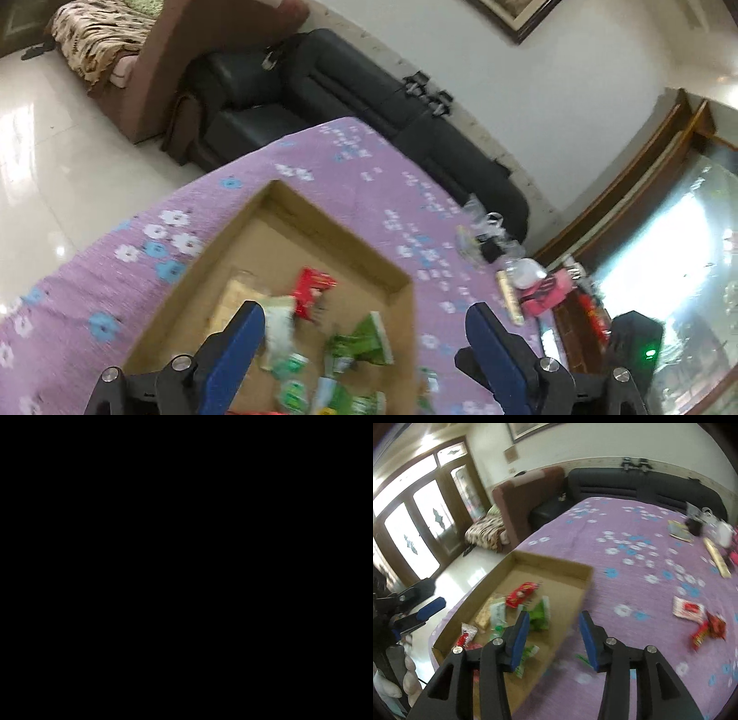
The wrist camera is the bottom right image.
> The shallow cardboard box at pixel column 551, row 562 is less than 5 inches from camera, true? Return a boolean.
false
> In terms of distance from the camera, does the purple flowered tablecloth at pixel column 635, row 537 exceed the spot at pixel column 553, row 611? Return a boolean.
true
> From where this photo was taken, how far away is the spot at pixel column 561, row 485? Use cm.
148.2 centimeters
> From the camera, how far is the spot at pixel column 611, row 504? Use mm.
496 millimeters
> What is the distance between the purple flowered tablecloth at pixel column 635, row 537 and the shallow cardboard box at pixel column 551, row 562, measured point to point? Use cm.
24.2 centimeters
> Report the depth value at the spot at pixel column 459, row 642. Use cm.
19.5 centimeters
